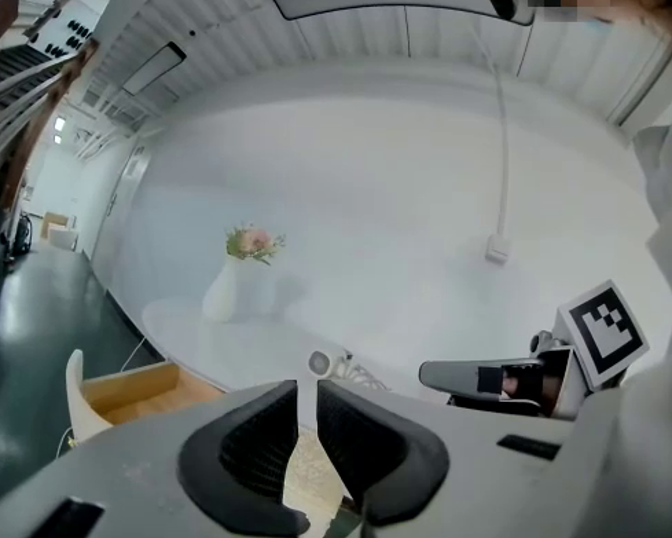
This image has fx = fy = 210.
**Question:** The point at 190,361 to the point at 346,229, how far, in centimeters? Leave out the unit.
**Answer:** 77.3

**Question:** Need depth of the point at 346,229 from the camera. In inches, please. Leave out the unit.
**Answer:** 36.1

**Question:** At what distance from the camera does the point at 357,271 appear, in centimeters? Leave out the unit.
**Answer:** 87.0

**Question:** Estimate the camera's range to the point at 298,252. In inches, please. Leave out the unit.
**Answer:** 37.4

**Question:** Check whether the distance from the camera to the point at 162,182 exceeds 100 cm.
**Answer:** yes

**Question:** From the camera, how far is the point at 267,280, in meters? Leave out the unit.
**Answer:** 0.961

